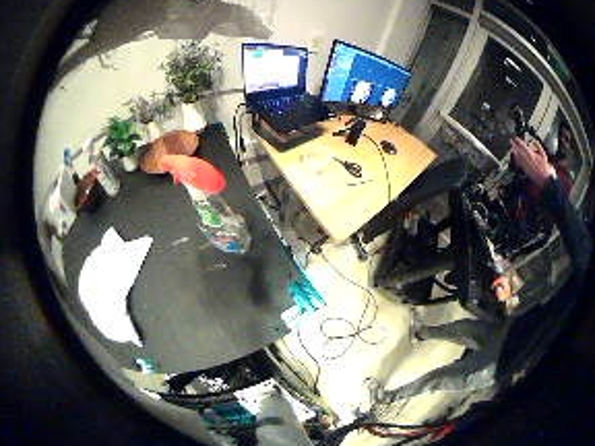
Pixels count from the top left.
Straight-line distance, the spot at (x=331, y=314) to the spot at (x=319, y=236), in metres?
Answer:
0.63 m
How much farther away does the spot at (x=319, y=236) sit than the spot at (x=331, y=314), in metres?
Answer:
0.22 m
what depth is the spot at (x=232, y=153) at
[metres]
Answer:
0.56 m
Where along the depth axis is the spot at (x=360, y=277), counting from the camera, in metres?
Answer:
1.25 m
